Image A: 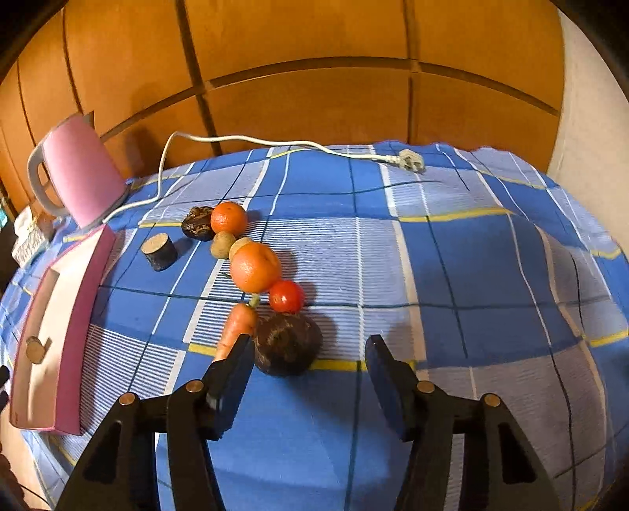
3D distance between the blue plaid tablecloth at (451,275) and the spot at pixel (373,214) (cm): 11
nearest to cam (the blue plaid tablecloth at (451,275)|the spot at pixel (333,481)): spot at pixel (333,481)
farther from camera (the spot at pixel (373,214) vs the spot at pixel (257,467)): spot at pixel (373,214)
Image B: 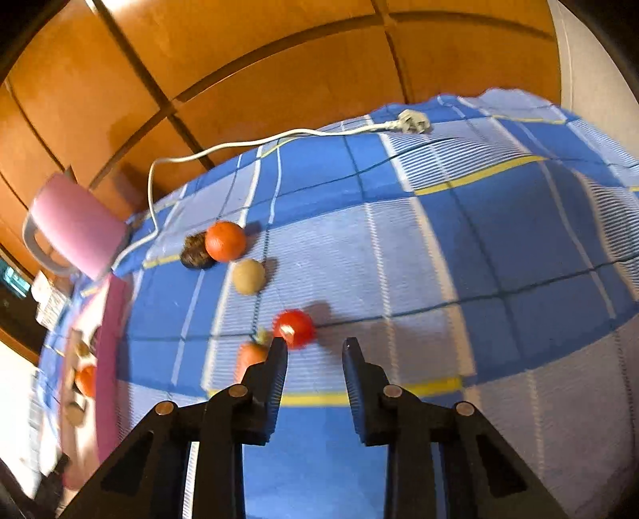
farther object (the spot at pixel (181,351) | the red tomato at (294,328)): spot at pixel (181,351)
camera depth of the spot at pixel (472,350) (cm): 11
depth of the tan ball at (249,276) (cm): 18
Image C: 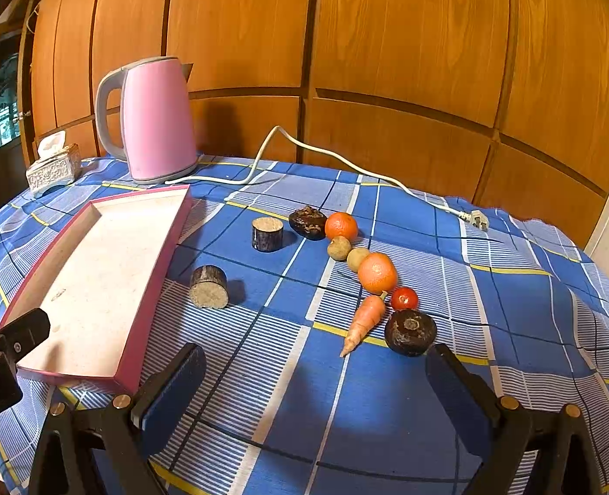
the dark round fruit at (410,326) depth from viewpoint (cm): 19
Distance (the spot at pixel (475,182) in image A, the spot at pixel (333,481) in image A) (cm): 39
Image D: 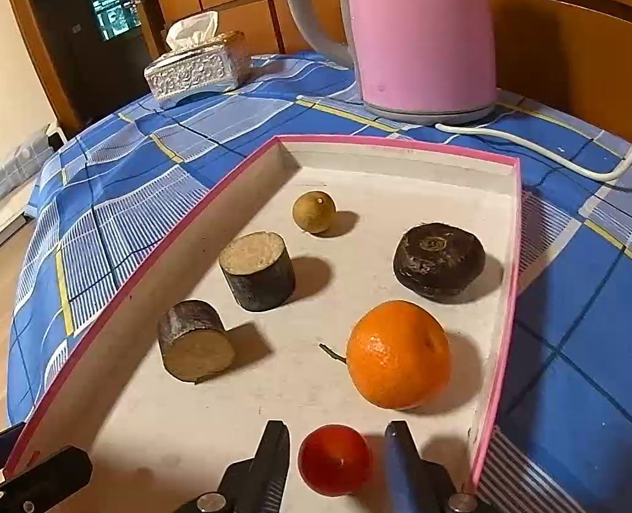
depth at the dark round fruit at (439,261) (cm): 17
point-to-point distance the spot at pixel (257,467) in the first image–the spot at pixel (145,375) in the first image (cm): 11
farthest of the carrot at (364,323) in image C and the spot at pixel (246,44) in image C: spot at pixel (246,44) in image C
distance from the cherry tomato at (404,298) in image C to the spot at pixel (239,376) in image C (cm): 15
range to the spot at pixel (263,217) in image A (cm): 26
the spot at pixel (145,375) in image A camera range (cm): 15
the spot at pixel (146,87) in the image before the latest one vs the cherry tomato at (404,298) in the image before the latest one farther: spot at pixel (146,87) in the image before the latest one
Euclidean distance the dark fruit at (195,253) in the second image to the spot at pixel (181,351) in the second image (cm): 10
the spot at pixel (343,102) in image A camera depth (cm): 34
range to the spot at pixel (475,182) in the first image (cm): 28
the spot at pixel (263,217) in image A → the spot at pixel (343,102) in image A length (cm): 27
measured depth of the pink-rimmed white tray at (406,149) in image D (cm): 25
